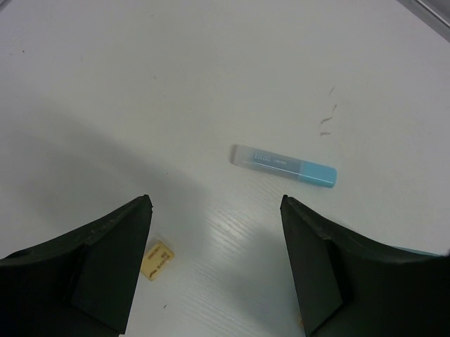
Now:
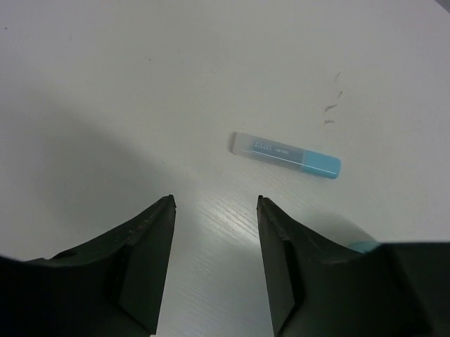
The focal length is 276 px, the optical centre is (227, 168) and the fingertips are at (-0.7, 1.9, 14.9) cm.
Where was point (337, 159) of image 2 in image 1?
[334, 168]
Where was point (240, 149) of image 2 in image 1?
[240, 161]
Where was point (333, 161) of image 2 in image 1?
[330, 170]
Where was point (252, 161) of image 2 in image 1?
[252, 172]
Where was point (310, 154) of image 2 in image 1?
[307, 164]
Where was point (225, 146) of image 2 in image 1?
[226, 157]
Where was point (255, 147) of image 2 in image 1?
[255, 158]
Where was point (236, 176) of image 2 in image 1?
[237, 186]
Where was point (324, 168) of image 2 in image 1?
[321, 178]
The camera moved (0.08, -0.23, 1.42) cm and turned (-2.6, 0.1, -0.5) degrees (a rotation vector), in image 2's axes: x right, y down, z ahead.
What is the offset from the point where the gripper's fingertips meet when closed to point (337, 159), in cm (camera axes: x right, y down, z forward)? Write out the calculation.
In image 1: (334, 168)
Lens distortion: small
With the camera's turn undone = (334, 168) rotated by (2.6, -0.1, 0.5) degrees = (334, 156)
Disparity in x = 334 - 337 = -3 px, too small to triangulate
Estimated depth ≈ 29.5 cm
Right of the camera = (x - centre x) · depth / focal length = (337 - 227) · 29.5 / 276 = 11.8 cm
Down from the camera = (y - centre y) · depth / focal length = (159 - 168) · 29.5 / 276 = -1.0 cm
Offset = (right, down, depth) - fingertips = (11.8, -1.0, 29.5) - (-0.7, 1.9, 14.9) = (12.5, -2.9, 14.6) cm
Between the fingers? no
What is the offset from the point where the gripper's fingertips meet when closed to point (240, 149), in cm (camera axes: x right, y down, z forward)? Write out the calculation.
In image 1: (240, 161)
Lens distortion: small
With the camera's turn undone = (240, 161) rotated by (2.6, -0.1, 0.5) degrees = (240, 149)
Disparity in x = 240 - 240 = 0 px, too small to triangulate
Estimated depth ≈ 28.3 cm
Right of the camera = (x - centre x) · depth / focal length = (240 - 227) · 28.3 / 276 = 1.3 cm
Down from the camera = (y - centre y) · depth / focal length = (149 - 168) · 28.3 / 276 = -1.9 cm
Offset = (right, down, depth) - fingertips = (1.3, -1.9, 28.3) - (-0.7, 1.9, 14.9) = (2.0, -3.8, 13.4) cm
Between the fingers? no
